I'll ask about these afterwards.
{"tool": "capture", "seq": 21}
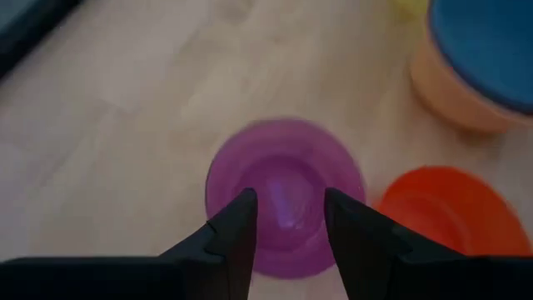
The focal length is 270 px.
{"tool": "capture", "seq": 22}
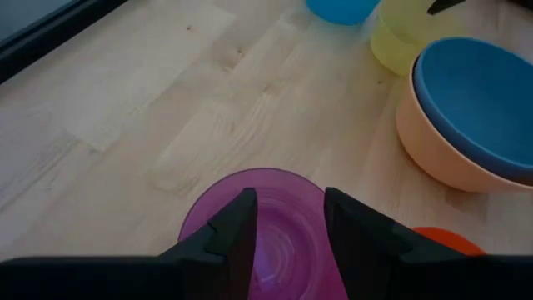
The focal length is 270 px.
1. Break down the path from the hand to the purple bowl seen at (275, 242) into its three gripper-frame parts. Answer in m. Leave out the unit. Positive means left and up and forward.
[+0.005, -0.091, +0.088]
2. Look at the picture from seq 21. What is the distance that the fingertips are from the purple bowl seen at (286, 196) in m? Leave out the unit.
0.135
